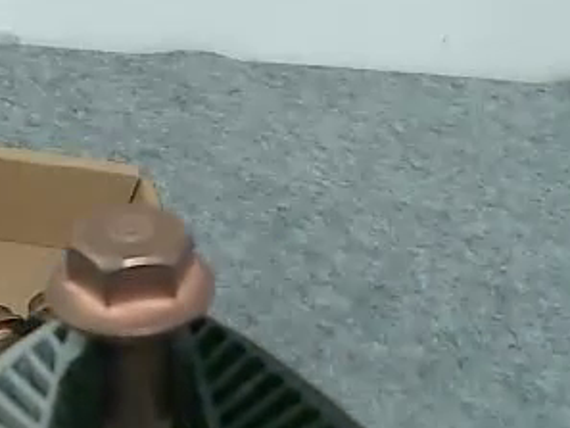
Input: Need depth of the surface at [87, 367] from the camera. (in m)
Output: ~0.111 m.
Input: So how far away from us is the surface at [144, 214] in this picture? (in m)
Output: ~0.117 m.
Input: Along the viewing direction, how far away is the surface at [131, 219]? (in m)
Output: ~0.116 m.
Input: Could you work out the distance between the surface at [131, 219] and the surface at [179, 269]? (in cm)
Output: ~1.1 cm.
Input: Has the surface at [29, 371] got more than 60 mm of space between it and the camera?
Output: Yes.
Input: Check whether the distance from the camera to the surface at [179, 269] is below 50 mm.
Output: No.
